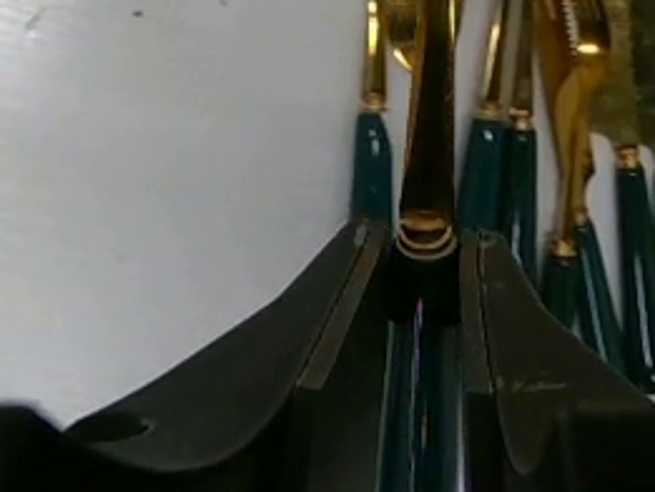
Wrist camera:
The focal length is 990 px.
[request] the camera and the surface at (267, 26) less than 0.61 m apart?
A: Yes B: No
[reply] A
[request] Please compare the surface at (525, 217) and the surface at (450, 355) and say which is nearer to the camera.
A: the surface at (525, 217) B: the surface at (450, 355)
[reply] B
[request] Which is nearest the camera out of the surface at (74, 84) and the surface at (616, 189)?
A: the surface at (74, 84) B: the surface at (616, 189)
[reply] A
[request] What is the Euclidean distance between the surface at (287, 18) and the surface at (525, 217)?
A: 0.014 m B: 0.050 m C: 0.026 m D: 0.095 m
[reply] D
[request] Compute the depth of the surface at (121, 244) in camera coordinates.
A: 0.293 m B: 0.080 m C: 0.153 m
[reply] A
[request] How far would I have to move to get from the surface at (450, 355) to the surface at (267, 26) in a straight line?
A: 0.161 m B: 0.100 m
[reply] A
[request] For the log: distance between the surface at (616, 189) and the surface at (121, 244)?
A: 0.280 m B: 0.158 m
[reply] B
